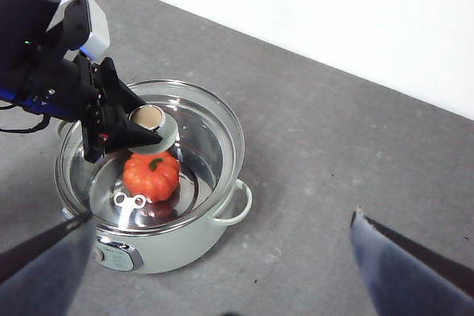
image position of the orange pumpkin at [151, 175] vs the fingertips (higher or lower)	higher
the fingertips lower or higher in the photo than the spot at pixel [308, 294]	higher
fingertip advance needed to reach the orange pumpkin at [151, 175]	0.342m
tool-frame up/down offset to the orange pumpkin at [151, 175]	down by 0.142m
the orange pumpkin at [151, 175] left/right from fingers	left by 0.100m
